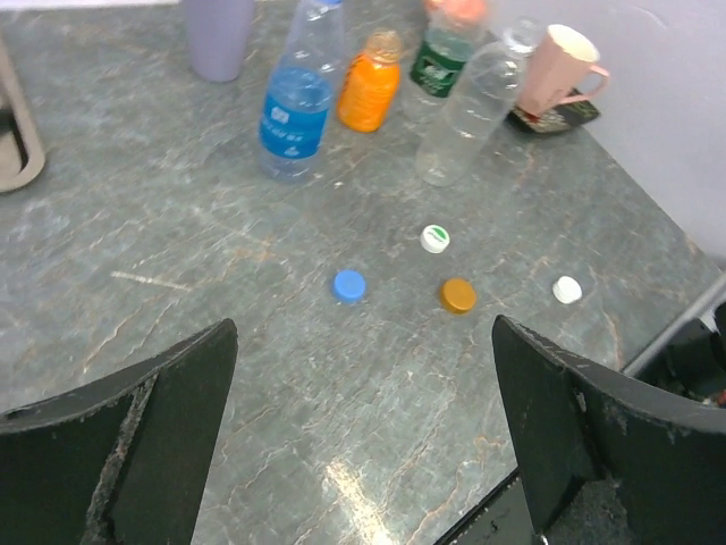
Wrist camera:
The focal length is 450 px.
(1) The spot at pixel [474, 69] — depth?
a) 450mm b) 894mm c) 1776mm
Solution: a)
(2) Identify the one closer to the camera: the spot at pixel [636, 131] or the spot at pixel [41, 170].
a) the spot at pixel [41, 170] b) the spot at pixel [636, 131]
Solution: a)
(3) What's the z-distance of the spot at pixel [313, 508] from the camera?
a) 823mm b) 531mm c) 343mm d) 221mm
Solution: c)
